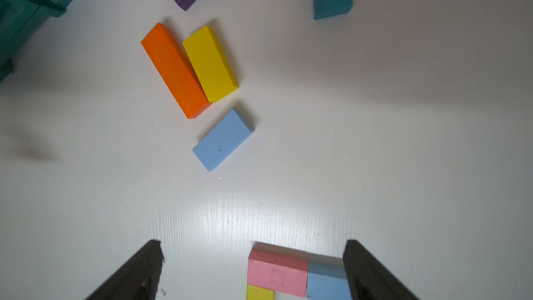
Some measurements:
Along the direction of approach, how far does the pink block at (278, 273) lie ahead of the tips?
about 6.1 centimeters

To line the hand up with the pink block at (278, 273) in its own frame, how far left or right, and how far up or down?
right 2.8 centimeters / down 11.0 centimeters

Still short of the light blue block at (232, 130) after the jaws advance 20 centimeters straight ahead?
no

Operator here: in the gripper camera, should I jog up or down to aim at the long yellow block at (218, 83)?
up

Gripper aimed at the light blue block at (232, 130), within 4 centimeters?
yes

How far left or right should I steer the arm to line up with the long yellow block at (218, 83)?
left 3.1 centimeters

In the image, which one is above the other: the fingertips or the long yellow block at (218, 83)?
the long yellow block at (218, 83)

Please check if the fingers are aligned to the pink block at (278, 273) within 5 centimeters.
no

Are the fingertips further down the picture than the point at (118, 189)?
yes

